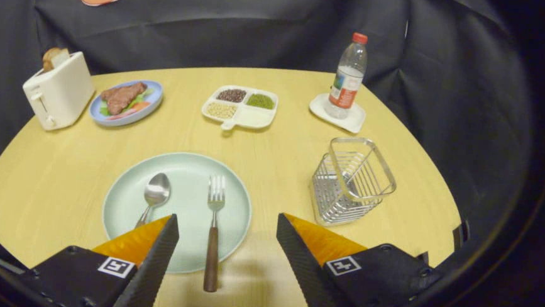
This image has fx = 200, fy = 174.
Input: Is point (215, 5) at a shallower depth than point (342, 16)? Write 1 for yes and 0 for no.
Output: 1
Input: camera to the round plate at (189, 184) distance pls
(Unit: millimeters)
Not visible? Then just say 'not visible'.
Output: Its depth is about 279 millimetres.
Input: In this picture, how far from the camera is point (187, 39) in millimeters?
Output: About 612 millimetres.
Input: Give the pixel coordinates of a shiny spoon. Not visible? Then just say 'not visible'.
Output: (155, 194)
